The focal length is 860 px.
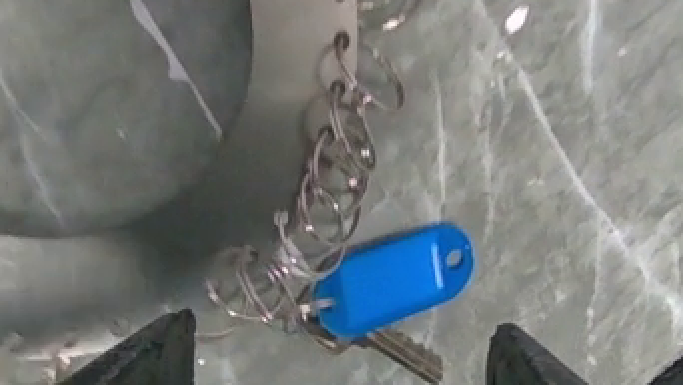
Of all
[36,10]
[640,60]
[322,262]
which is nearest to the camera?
[36,10]

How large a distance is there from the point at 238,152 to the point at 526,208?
9.0cm

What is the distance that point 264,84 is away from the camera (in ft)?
0.665

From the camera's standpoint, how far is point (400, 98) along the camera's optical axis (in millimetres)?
220

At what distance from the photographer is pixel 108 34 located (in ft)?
0.633

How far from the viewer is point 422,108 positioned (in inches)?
8.94

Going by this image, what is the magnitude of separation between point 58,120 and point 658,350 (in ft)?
0.662

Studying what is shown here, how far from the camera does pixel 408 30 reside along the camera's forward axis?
22.1 centimetres

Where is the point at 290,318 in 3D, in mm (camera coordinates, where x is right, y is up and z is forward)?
(-13, -33, 222)

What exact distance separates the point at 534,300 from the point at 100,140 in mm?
134

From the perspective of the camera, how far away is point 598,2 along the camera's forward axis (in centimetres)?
24.2

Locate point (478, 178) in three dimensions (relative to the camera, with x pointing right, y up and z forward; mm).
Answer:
(38, 4, 239)

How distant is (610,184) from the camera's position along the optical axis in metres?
0.258

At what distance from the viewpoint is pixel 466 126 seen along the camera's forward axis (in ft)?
0.767

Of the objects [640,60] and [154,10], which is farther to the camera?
[640,60]

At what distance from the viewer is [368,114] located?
0.221 m

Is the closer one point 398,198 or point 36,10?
point 36,10

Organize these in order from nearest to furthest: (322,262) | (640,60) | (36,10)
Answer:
1. (36,10)
2. (322,262)
3. (640,60)

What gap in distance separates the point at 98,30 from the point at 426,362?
0.411 feet

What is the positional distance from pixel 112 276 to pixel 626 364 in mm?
171

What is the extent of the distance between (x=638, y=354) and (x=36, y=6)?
0.683ft

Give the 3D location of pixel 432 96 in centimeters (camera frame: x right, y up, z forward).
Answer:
(2.4, 2.5, 22.8)
